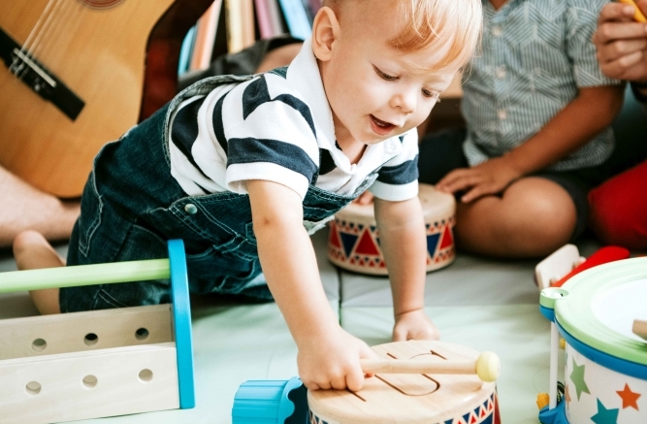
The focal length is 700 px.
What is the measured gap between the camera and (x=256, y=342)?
89 cm

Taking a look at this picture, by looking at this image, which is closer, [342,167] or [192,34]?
[342,167]

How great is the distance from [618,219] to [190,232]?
2.22 feet

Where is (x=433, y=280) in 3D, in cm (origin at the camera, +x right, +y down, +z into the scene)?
(17, 10, 107)

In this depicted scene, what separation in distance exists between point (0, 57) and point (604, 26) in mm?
945

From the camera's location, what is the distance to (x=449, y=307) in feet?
3.17

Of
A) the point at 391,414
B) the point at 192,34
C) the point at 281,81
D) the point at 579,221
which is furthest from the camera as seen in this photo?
the point at 192,34

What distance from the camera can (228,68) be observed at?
54.2 inches

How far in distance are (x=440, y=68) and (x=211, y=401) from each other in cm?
43

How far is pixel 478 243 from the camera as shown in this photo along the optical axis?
1.15 metres

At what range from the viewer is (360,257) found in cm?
110

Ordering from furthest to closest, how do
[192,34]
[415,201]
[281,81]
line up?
[192,34] → [415,201] → [281,81]

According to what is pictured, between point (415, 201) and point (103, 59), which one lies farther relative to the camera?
point (103, 59)

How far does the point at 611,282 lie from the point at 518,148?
58cm

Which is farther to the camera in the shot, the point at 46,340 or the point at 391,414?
the point at 46,340

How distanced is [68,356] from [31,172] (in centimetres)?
56

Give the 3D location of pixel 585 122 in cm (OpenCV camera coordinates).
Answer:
(42, -14, 114)

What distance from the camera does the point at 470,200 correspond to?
117 centimetres

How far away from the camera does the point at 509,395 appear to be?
74 cm

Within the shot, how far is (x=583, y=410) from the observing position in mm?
593

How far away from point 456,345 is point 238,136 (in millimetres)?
290

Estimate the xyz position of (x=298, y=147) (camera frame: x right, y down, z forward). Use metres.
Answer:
(-0.02, -0.06, 0.67)

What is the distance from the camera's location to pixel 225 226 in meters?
0.85
